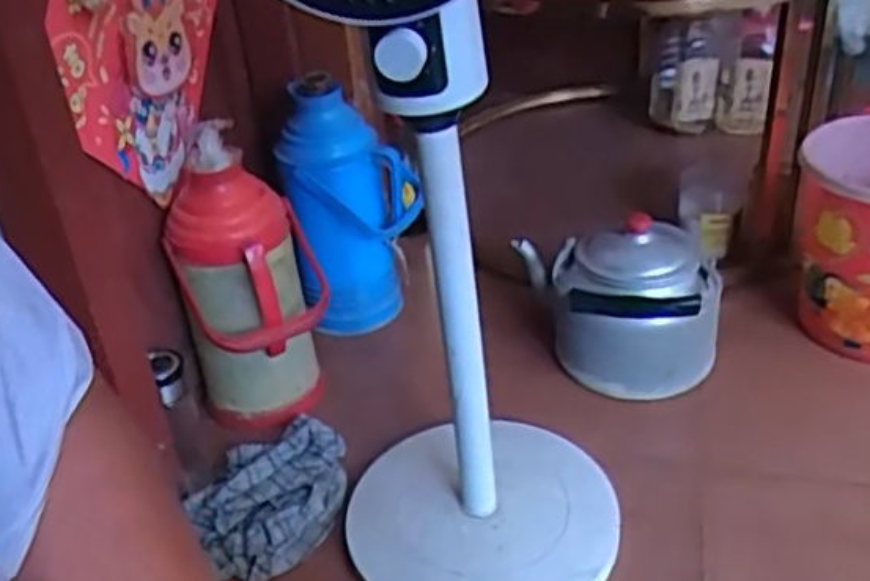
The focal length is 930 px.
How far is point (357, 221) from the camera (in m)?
1.265
